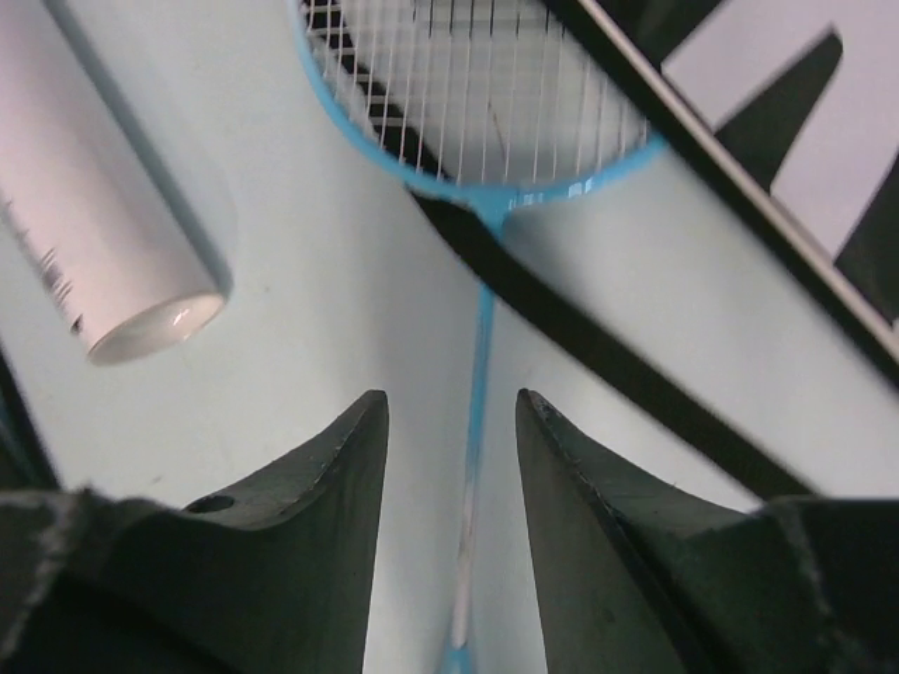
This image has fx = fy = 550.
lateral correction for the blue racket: Right.
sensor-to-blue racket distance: 10 inches.
